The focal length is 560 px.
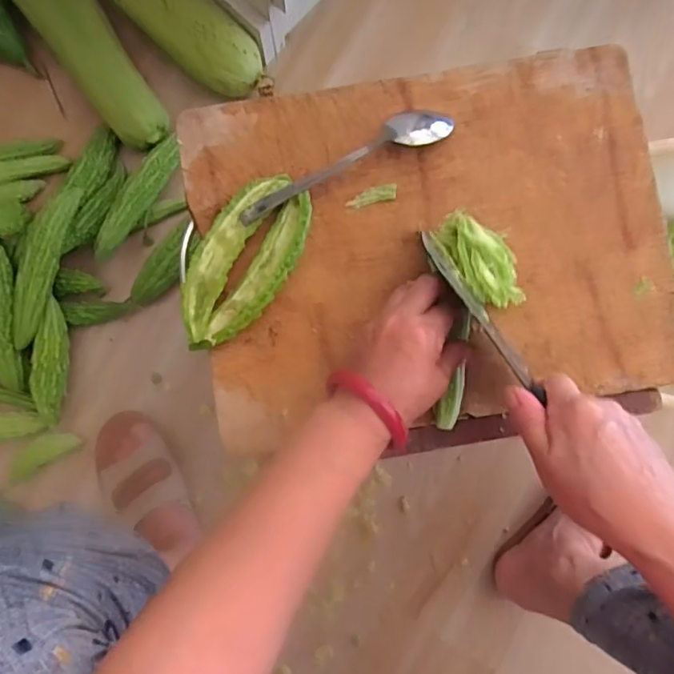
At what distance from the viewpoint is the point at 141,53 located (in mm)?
730

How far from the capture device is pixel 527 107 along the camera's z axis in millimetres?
479

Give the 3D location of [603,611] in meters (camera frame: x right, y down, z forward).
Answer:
(0.238, 0.244, 0.502)

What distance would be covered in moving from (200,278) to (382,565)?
1.370ft

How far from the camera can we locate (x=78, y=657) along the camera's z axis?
0.306 meters

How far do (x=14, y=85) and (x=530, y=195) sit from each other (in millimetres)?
660

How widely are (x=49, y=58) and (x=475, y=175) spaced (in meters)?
0.582

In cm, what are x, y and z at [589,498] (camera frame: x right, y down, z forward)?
(14.4, 9.2, 32.2)

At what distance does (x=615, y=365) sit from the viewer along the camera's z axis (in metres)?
0.461

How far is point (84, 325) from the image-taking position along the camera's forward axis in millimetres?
696

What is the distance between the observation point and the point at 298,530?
336 mm

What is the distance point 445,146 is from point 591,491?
0.301m

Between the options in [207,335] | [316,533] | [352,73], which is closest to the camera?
[316,533]

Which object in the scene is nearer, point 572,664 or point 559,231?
point 559,231

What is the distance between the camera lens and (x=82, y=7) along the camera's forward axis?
2.203 ft

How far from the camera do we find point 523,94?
47.9 cm

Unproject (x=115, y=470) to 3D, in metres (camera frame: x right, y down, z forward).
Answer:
(-0.260, 0.157, 0.661)

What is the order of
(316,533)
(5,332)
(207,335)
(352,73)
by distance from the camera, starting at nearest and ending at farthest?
(316,533) < (207,335) < (5,332) < (352,73)

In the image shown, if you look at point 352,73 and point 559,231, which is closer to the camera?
point 559,231

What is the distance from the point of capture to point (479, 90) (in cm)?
48.0

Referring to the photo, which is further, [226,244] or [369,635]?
[369,635]

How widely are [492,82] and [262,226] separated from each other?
233mm

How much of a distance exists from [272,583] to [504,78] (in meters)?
0.434
